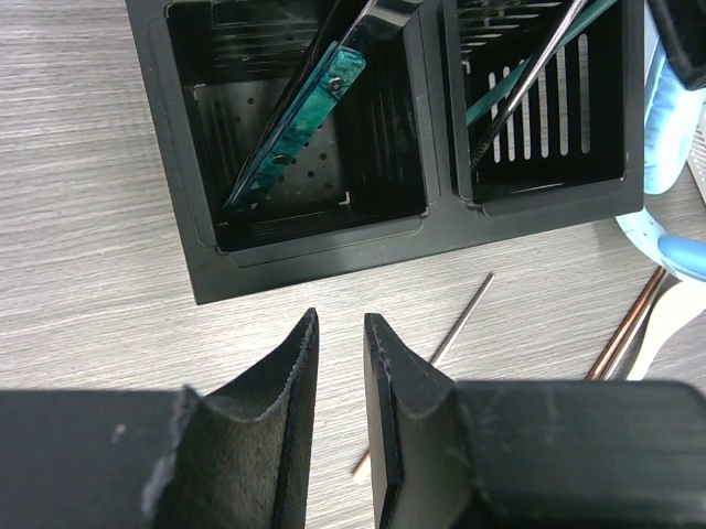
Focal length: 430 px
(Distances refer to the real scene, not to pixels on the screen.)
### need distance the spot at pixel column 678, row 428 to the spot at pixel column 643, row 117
My estimate is 18.9 centimetres.

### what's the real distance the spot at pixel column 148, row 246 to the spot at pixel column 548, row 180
Estimated: 22.4 centimetres.

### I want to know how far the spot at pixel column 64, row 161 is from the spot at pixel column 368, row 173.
Roughly 16.8 centimetres.

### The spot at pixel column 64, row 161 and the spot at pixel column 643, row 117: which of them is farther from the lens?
That's the spot at pixel column 64, row 161.

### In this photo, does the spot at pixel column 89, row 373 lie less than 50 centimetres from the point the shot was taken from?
yes

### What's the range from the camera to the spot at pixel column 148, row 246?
About 25.4 centimetres from the camera.

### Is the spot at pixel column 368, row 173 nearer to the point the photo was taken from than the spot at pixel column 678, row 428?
no

